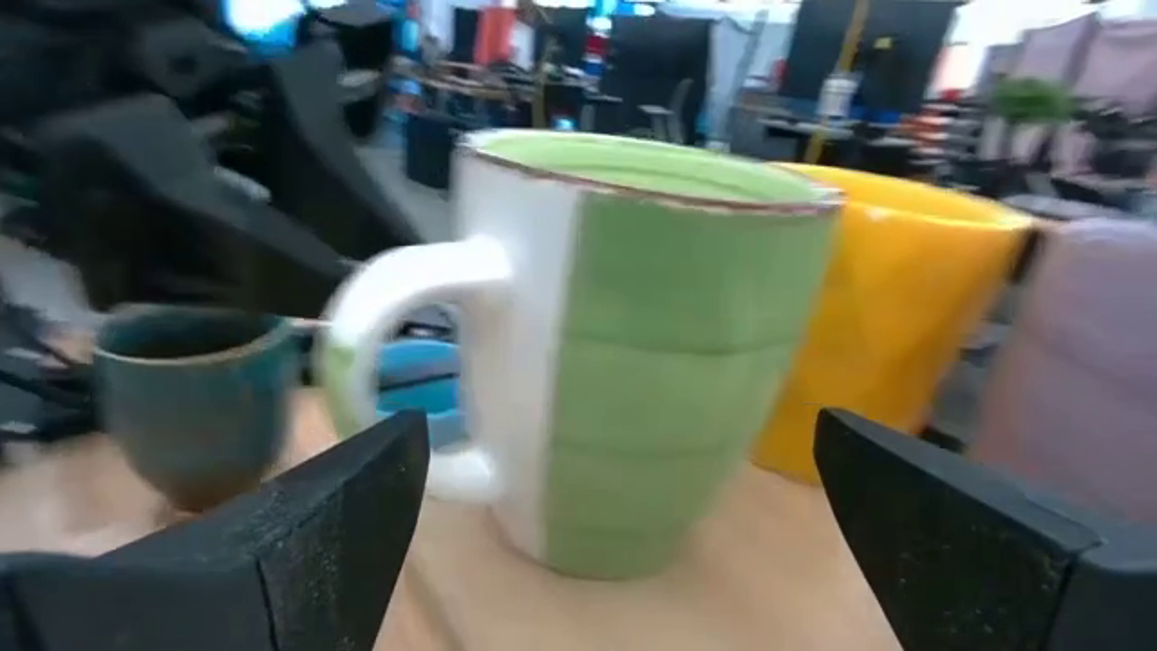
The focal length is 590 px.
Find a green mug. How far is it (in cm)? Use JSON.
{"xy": [628, 273], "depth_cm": 10.3}
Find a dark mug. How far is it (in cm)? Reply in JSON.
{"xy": [194, 364], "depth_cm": 29.6}
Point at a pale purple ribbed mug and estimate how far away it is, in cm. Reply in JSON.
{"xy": [1067, 434], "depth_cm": 13.3}
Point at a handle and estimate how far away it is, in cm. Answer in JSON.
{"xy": [456, 272], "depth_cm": 11.2}
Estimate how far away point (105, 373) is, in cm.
29.7
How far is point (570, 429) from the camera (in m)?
0.121
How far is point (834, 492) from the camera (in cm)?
10.1
